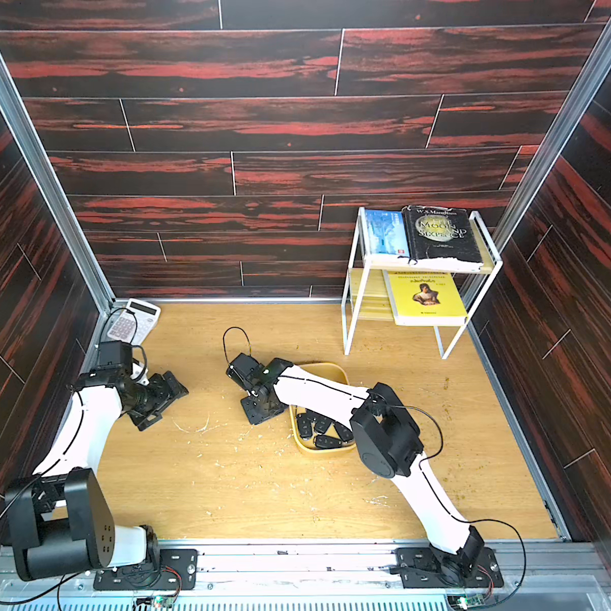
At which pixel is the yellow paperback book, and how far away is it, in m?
(416, 298), 0.972 m
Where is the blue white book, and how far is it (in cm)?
(386, 235), 89.1 cm
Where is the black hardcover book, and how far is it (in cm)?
(431, 232), 89.0 cm
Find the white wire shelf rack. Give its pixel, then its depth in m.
(427, 269), 0.834 m
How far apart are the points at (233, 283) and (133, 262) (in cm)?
31.5
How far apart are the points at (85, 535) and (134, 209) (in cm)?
81.8
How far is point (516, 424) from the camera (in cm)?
100.7
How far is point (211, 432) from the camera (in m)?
0.951
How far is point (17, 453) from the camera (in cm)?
82.9
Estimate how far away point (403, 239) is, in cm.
88.1
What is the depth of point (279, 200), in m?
0.964
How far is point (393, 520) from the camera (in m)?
0.818
